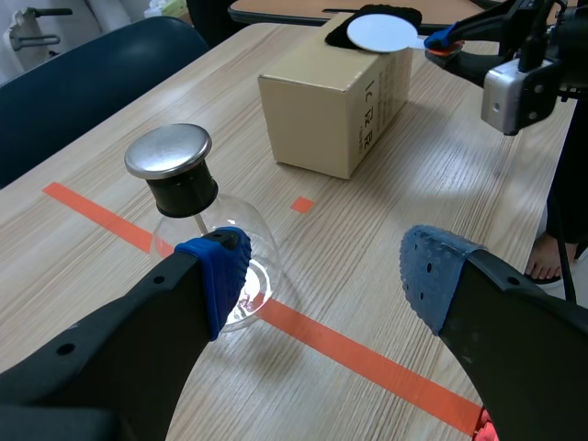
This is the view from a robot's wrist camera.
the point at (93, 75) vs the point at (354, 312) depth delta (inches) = 11
